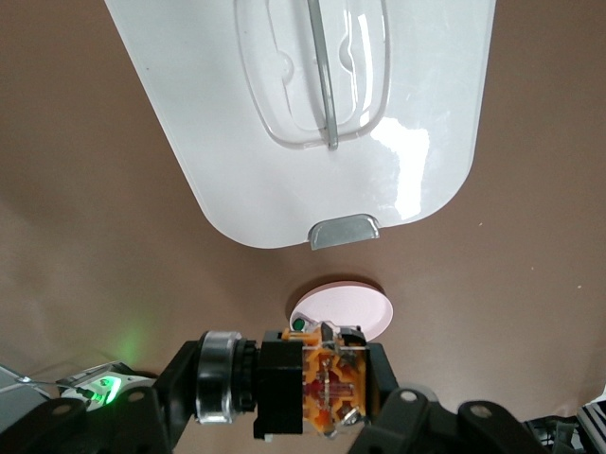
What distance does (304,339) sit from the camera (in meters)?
0.138

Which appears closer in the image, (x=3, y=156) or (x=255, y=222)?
(x=255, y=222)

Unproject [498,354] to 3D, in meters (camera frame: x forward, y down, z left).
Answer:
(0.813, 0.275, -0.430)

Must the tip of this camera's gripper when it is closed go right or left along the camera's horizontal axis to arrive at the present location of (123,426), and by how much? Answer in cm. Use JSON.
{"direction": "left", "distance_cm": 3.8}

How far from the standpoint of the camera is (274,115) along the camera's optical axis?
26.8 cm

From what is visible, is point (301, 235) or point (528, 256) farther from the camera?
point (528, 256)

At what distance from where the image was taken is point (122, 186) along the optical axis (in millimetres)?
464

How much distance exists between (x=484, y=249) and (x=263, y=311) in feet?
1.263

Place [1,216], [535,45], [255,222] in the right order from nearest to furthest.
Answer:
1. [255,222]
2. [535,45]
3. [1,216]

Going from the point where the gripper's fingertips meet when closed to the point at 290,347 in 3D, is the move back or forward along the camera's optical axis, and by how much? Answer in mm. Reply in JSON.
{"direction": "back", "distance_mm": 30}

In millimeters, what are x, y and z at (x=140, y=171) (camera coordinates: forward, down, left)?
(452, -74, 205)

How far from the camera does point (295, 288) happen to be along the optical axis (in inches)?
24.19

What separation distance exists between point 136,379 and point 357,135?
68.2 cm

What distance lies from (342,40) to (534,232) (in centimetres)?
50.0

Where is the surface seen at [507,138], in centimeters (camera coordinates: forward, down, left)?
(46.9, -11.9, -25.9)

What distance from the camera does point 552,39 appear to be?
39.5 centimetres

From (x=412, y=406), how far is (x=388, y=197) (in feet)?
0.753

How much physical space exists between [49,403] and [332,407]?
0.087 metres

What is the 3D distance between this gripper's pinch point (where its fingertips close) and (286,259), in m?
0.406

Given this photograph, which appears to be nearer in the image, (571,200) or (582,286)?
(571,200)

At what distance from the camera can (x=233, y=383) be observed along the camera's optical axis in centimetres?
13.1

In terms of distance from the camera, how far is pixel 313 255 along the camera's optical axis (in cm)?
57.0

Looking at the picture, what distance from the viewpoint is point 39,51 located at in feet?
1.187

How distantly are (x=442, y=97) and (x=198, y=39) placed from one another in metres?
0.173

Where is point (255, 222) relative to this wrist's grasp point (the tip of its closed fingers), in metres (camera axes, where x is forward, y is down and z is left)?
(0.159, -0.070, 0.034)

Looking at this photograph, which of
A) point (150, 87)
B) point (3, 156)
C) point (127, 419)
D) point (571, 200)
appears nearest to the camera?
point (127, 419)

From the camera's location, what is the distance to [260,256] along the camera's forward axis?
1.842ft
